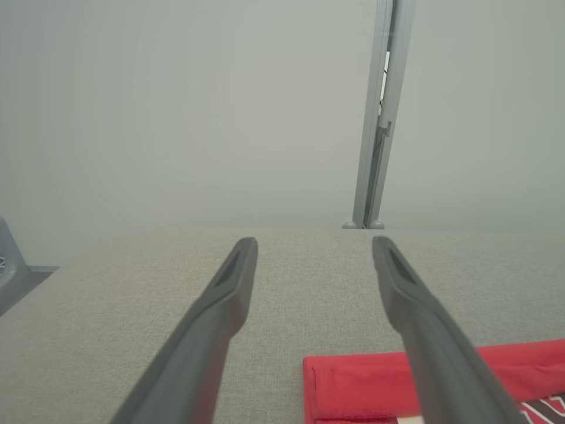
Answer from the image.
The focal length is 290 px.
Of the two, pixel (313, 365) and pixel (465, 63), which is closest to the camera?

pixel (313, 365)

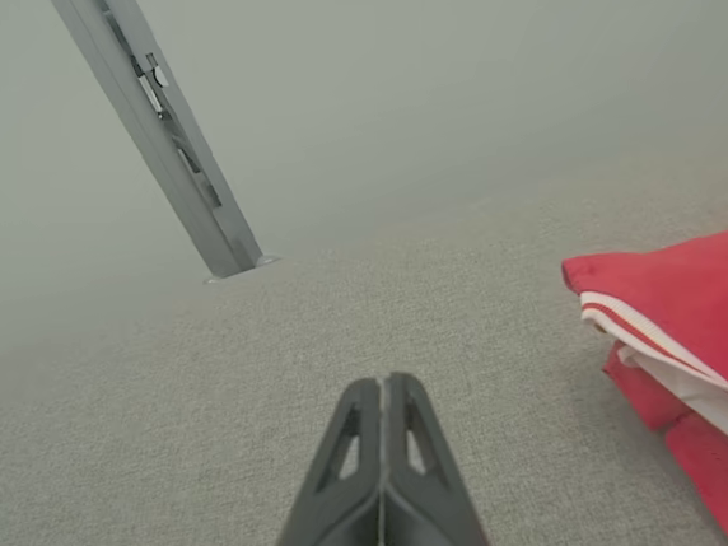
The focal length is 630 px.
Of the two, pixel (467, 404) and pixel (158, 406), which is closest to the camera?

pixel (467, 404)

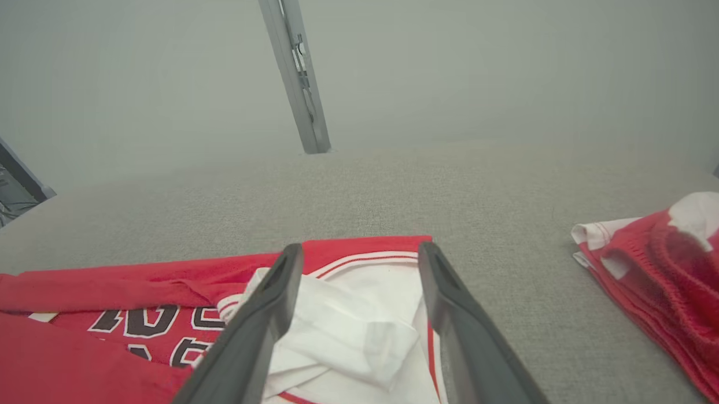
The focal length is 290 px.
Of the two, pixel (641, 169) and pixel (568, 54), which is closest to the camera?

pixel (641, 169)

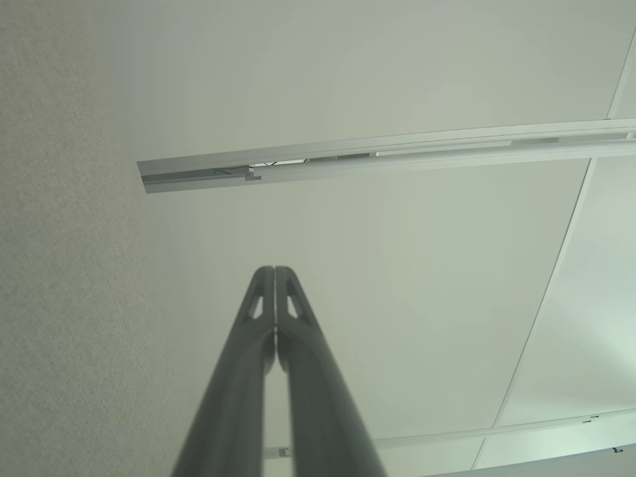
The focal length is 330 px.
Of the two, pixel (43, 162) and pixel (315, 212), which is closest to the camera?

pixel (43, 162)

